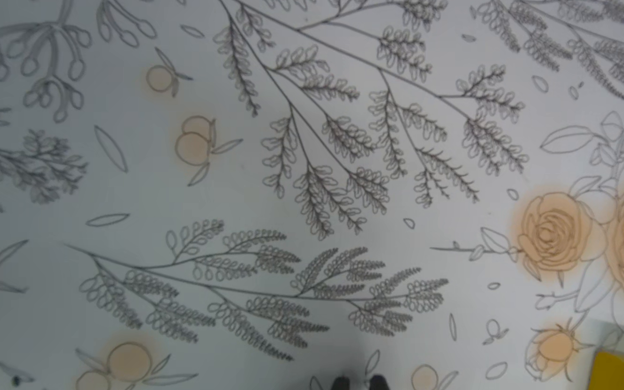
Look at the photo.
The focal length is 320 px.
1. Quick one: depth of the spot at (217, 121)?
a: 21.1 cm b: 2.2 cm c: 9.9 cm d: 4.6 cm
c
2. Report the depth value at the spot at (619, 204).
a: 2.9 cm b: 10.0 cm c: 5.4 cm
b
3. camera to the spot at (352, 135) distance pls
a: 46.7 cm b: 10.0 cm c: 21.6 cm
b
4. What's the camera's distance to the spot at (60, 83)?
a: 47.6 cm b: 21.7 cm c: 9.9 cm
c
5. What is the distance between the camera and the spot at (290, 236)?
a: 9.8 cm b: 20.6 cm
a
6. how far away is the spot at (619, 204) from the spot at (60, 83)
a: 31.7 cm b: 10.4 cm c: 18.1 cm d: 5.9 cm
c
